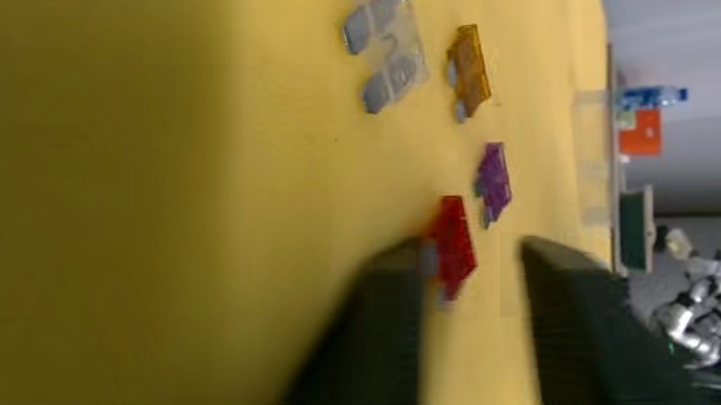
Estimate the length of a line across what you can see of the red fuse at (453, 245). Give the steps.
True size: about 1.9 cm
Edge pixels: (445, 196), (460, 288)
Size in pixels = sqrt((460 - 445)^2 + (288 - 196)^2) = 93 px
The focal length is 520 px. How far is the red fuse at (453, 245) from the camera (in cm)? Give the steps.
Depth = focal length * true size / size in pixels = 520 * 1.9 / 93 = 10.6 cm
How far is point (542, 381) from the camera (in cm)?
9.3
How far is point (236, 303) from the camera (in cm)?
5.9
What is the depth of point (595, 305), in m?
0.074
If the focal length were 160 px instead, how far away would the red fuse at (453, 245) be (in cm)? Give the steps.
Depth = focal length * true size / size in pixels = 160 * 1.9 / 93 = 3.3 cm
